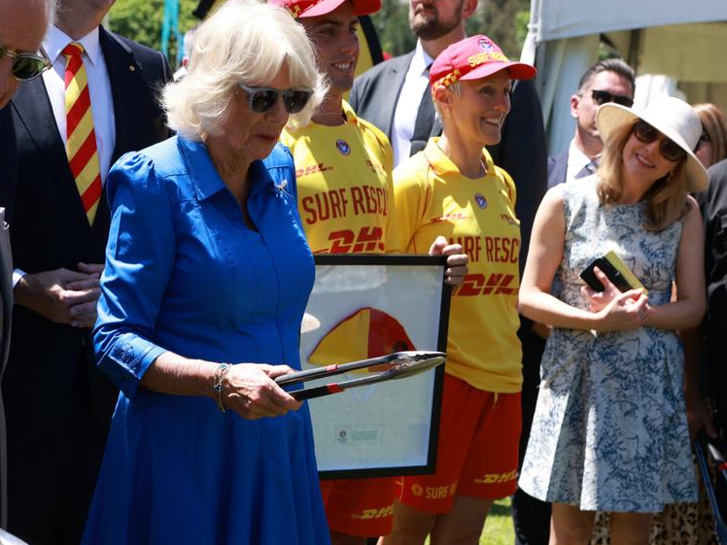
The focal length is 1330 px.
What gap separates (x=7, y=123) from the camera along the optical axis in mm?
3344

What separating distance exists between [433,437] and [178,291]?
4.51ft

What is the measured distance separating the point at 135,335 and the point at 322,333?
112 cm

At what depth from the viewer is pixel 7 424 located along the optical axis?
344 cm

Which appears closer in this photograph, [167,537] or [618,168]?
[167,537]

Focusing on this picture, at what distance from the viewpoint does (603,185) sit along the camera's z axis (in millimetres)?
4957

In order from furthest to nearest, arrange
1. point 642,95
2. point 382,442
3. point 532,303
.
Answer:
point 642,95, point 532,303, point 382,442

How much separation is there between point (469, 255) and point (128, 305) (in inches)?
75.0

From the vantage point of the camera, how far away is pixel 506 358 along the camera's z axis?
15.4 ft

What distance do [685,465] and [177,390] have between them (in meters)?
2.66

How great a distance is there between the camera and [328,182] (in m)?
4.28

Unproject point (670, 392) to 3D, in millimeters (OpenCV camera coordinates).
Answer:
(1126, 444, 4949)

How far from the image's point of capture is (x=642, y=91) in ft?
30.1

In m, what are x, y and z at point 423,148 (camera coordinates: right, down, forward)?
(0.25, -0.51, 5.50)

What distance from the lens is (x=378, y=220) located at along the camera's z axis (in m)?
4.37

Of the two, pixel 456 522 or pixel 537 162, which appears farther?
pixel 537 162

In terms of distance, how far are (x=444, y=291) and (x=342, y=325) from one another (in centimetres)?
39

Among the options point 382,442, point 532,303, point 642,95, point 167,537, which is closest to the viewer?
point 167,537

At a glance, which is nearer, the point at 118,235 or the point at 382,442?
the point at 118,235

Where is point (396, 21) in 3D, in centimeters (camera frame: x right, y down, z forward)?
(145, -1129, 6024)

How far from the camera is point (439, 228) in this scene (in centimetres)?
466

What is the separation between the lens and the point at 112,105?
370cm

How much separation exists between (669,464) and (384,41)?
53370mm
